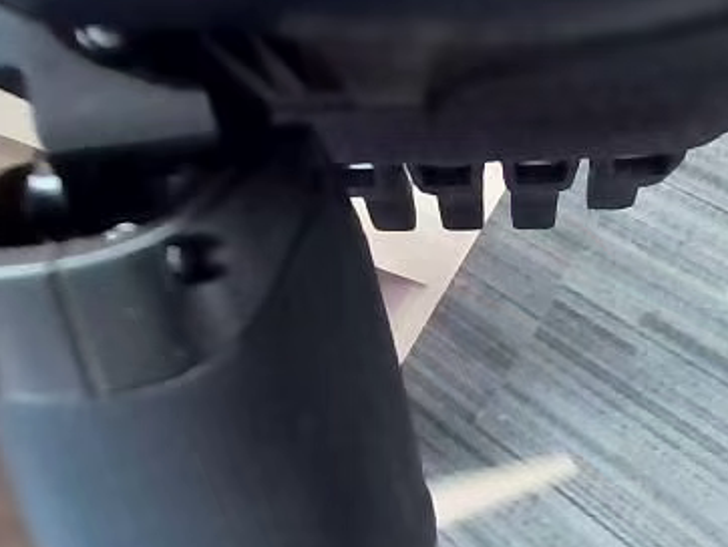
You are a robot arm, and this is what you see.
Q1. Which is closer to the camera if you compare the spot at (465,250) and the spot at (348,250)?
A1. spot at (348,250)

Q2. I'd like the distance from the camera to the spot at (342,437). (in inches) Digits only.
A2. 2.8

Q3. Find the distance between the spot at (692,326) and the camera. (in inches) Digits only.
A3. 21.1

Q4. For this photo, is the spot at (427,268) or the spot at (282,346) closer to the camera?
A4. spot at (282,346)

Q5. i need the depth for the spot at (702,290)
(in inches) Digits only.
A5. 21.1

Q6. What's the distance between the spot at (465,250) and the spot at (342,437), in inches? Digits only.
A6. 24.8

